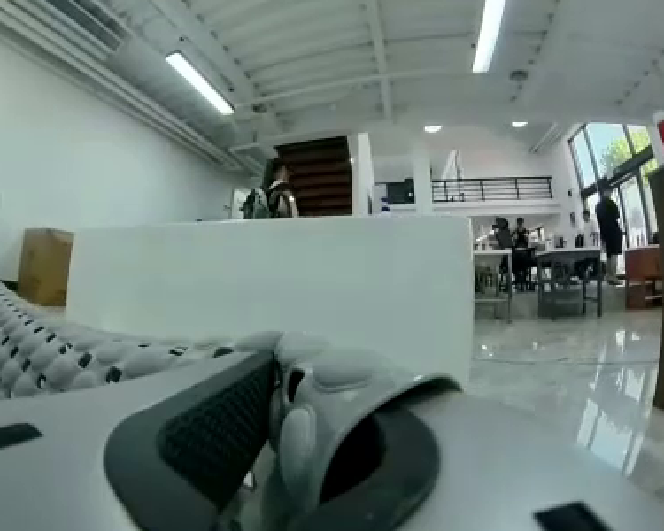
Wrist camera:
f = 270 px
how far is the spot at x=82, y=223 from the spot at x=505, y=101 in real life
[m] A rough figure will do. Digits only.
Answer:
5.6
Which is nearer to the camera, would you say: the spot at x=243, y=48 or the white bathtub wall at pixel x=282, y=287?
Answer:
white bathtub wall at pixel x=282, y=287
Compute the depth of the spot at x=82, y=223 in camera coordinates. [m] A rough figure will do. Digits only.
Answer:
2.2
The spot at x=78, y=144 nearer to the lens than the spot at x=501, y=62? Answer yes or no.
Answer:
Yes.
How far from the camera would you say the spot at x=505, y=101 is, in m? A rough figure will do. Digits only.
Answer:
3.0
